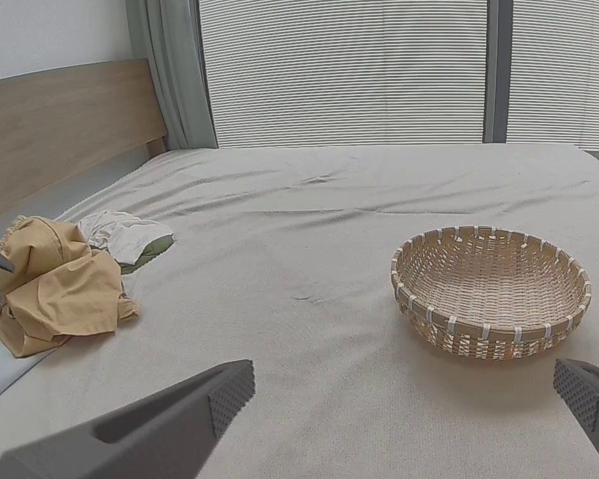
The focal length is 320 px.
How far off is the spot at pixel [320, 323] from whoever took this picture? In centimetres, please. It's about 48.6 centimetres away.
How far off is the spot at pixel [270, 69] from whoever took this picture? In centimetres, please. It's about 144.9 centimetres away.
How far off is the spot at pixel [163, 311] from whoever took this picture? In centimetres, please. It's about 58.2 centimetres away.
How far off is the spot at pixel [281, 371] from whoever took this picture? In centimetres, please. It's about 42.7 centimetres away.
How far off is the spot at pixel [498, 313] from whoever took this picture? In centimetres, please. It's about 42.1 centimetres away.
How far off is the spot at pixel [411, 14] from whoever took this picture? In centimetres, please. It's about 114.1 centimetres away.
